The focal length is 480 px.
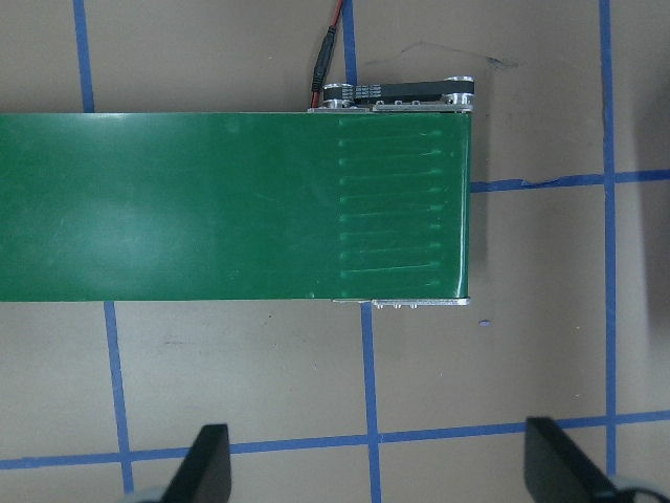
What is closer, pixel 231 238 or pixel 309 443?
pixel 231 238

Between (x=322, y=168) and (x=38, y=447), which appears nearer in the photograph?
(x=322, y=168)

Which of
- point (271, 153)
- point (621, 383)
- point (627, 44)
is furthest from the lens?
point (621, 383)

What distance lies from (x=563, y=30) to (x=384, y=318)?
31.2 cm

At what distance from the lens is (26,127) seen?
374 millimetres

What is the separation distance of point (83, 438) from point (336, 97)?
40.3 centimetres

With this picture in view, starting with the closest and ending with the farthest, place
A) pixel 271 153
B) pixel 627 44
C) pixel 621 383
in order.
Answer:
pixel 271 153 < pixel 627 44 < pixel 621 383

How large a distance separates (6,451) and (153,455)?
143 mm

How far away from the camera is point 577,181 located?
1.496ft

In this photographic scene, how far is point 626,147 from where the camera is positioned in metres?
0.454

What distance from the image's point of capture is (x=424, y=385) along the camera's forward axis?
1.552 ft

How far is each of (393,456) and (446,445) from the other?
54 mm

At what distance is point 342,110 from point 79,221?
0.741ft

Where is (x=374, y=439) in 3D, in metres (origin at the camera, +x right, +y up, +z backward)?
(0.032, -0.189, -0.477)

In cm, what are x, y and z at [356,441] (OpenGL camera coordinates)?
(1.5, -19.1, -47.7)

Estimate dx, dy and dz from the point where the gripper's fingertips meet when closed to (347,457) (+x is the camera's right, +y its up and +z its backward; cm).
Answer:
(-0.5, -14.7, -31.9)

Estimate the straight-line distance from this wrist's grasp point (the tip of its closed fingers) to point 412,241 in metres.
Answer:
0.244

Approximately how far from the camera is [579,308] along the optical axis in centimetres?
46.9

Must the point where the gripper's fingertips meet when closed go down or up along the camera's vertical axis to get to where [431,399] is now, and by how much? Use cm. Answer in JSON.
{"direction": "down", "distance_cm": 8.9}

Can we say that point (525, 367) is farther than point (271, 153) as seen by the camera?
Yes

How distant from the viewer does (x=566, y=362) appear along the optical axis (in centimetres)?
47.4

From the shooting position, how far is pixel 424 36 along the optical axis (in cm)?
43.9

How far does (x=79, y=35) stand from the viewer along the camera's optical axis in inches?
16.93

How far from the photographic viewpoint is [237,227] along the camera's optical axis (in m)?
0.386

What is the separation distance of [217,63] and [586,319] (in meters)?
0.424

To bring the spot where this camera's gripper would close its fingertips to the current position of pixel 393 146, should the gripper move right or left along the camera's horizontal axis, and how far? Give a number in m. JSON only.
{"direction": "right", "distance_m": 0.030}

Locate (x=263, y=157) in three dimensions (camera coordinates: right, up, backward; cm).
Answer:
(-6.2, 7.1, -38.1)
